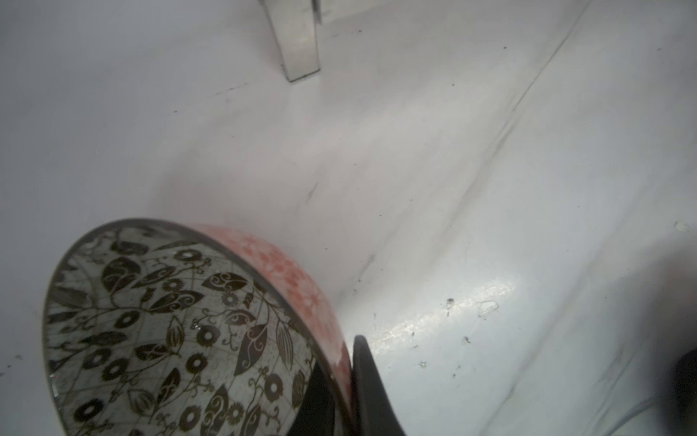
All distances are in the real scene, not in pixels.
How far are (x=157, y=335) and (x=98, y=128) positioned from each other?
0.382 ft

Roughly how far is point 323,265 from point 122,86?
152 millimetres

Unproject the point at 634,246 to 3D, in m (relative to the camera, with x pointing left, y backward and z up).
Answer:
(-0.186, -0.157, -0.021)

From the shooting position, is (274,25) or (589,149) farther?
(589,149)

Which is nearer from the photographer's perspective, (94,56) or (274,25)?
(274,25)

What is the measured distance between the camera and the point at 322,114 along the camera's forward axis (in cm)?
14.6

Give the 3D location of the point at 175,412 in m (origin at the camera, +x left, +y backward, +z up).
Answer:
(0.073, -0.105, -0.081)

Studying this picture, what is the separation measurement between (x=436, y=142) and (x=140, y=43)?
7.20 inches

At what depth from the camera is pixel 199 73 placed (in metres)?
0.14

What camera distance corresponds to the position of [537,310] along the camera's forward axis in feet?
0.51

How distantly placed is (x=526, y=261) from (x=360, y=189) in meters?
0.11

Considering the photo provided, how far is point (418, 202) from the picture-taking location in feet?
0.49

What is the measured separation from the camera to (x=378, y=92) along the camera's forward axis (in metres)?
0.15

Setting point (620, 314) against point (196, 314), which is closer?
point (196, 314)

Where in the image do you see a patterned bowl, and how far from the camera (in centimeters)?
(180,331), 12.0 centimeters

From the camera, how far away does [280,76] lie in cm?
14.5

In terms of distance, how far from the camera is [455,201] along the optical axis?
150mm

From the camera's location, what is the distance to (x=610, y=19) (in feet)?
0.51
